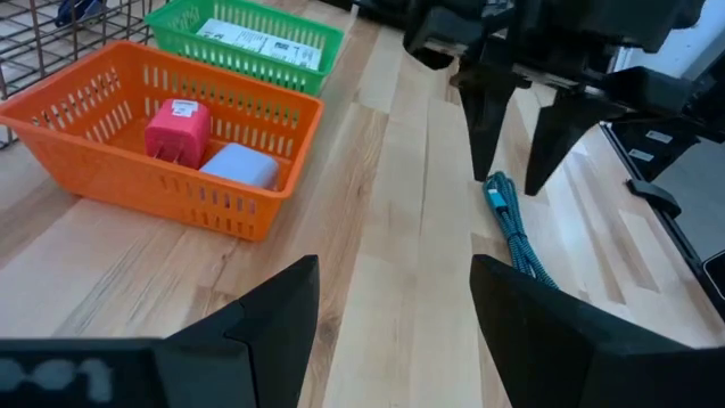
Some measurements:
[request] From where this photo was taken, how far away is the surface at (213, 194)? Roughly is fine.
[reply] 0.20 m
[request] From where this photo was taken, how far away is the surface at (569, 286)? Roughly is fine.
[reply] 0.29 m
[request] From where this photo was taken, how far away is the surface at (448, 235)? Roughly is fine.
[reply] 0.29 m
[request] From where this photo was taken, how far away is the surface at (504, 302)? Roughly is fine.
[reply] 0.09 m
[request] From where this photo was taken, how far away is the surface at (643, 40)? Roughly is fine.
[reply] 0.20 m
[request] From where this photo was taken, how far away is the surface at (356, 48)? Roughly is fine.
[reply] 0.52 m
